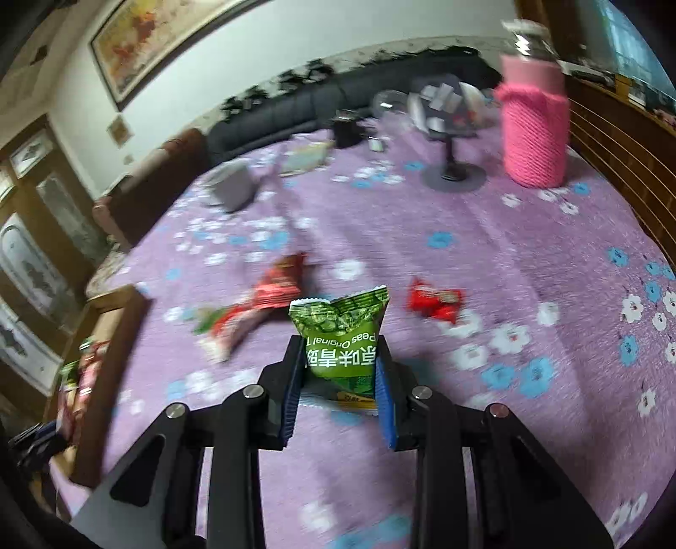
What depth does the camera see the green pea packet at? [centimeters] Answer in a sentence. (Use "n/a" if it's out of view.)
The depth is 11.1 cm.
I'm wondering how far pixel (136, 149) is from pixel (361, 266). [centimeters] Answer in a sentence.
It comes to 260.9 cm.
Give the pixel coordinates of a pink knitted bottle cover. (Use "n/a" if it's out of view.)
(535, 139)
Point to the grey mug, then give the depth in centimeters. (Use "n/a" if it's out of view.)
(232, 190), 36.5 cm
Give the range difference of pixel (133, 241) relative to the black phone stand located at (452, 173). [centimeters] Tell me briefly. (Use "n/a" if it's out of view.)
by 83.3 cm
